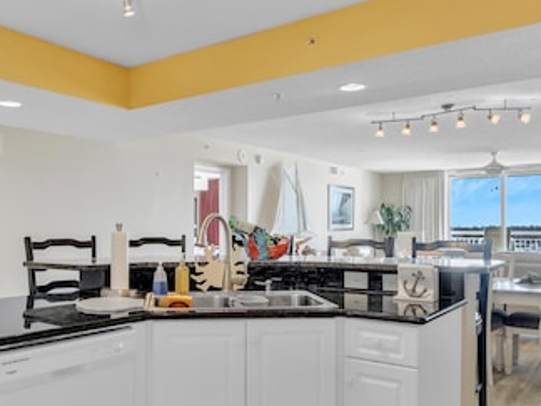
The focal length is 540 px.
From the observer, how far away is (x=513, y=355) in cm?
482

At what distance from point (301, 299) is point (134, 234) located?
308cm

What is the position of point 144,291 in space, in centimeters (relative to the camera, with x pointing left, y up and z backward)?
(68, -47, -282)

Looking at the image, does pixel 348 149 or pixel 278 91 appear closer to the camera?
pixel 278 91

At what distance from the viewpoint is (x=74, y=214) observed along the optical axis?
4696 millimetres

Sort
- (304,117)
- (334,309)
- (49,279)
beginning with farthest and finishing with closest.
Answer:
(304,117) > (49,279) > (334,309)

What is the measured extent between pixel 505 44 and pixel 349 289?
134 centimetres

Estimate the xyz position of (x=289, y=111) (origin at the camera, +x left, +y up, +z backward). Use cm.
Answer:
(-12, 62, -372)

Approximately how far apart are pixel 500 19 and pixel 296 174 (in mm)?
5306

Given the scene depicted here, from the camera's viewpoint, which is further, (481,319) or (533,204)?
(533,204)

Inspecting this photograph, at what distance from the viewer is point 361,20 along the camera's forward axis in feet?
8.56

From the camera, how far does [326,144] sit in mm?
6890

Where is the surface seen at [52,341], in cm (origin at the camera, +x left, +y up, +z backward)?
(71, -45, -169)

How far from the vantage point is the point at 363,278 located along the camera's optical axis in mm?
2825

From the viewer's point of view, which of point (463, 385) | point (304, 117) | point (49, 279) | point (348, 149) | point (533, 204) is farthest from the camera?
point (533, 204)

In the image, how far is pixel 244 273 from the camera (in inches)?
104

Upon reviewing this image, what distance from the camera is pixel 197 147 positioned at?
236 inches

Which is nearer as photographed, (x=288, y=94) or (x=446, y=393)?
(x=446, y=393)

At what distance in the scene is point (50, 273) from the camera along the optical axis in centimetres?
443

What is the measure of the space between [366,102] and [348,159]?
4858 mm

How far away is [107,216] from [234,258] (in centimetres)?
267

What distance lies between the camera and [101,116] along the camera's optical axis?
145 inches

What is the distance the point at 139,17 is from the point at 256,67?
66cm
